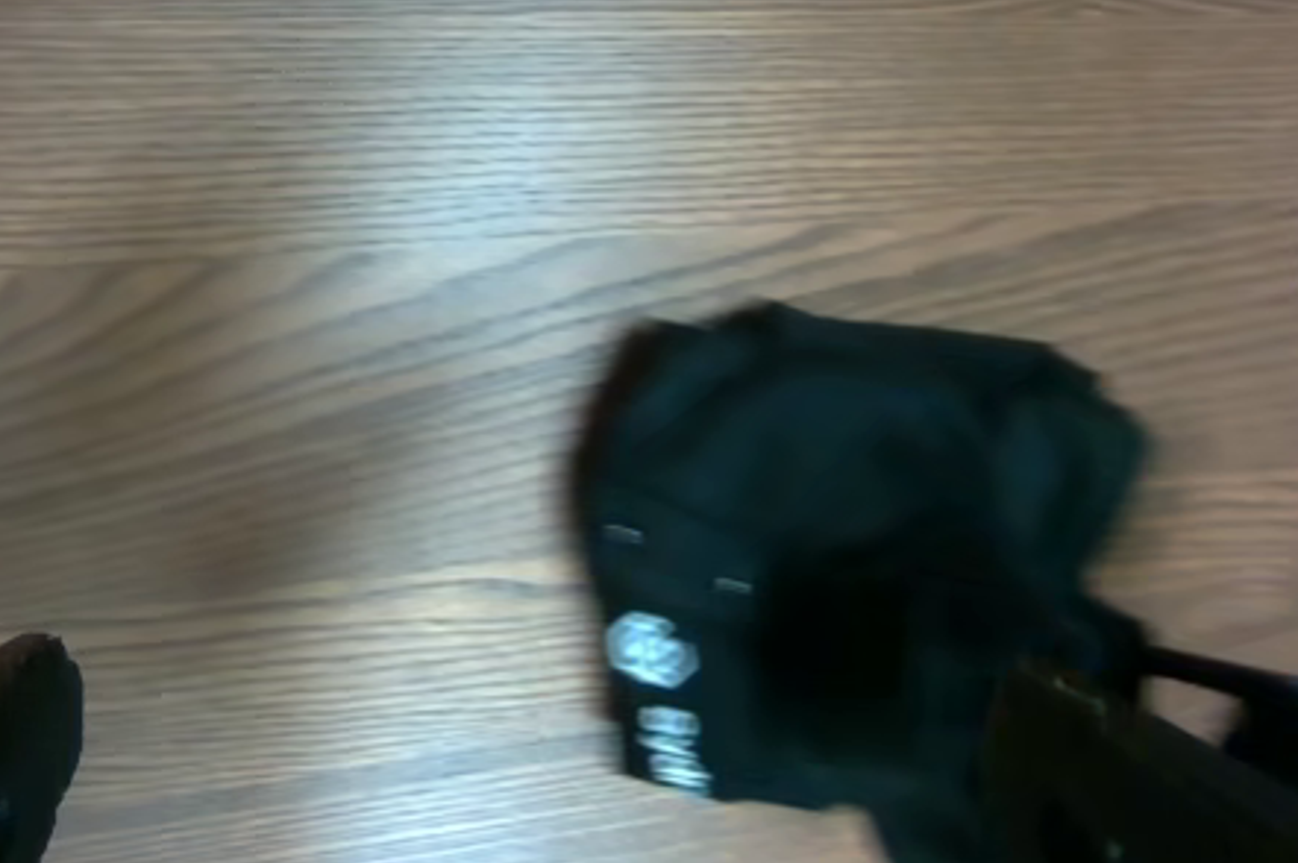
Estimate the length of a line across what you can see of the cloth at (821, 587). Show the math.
Real size ≈ 21.5 cm
Endpoints: (590, 554), (1124, 631)
Apparent size = sqrt((1124 - 590)^2 + (631 - 554)^2) = 540 px
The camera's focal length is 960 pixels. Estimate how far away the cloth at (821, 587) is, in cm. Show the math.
Depth = focal length * real size / apparent size = 960 * 21.5 / 540 = 38.2 cm
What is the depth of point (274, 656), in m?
0.35
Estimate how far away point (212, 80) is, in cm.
32.6
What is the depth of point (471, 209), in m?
0.35
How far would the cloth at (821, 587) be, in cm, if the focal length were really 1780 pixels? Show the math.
Depth = focal length * real size / apparent size = 1780 * 21.5 / 540 = 70.9 cm
